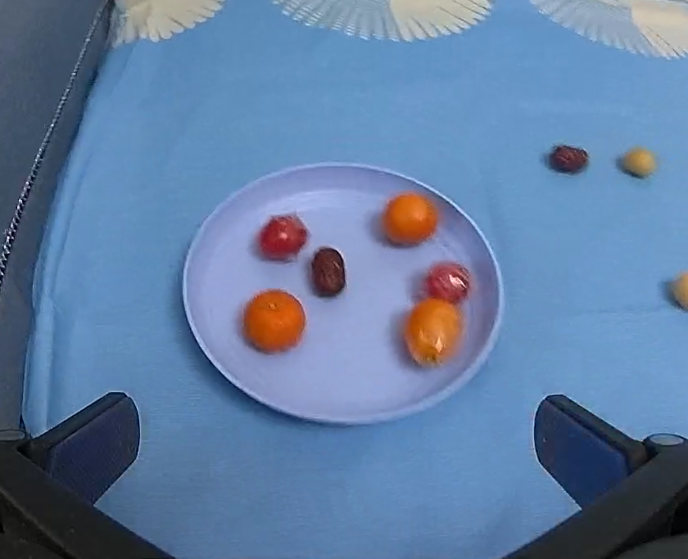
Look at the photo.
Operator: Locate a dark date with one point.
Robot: (x=328, y=271)
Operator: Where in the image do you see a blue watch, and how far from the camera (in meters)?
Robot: I don't see the blue watch anywhere in the frame.
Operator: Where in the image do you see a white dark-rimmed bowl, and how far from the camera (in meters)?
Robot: No white dark-rimmed bowl in view, so I can't say.
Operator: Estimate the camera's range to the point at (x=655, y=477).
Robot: approximately 0.082 m
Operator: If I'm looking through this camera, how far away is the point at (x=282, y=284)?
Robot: approximately 0.392 m
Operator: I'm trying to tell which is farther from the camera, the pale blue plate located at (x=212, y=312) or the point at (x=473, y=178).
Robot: the point at (x=473, y=178)
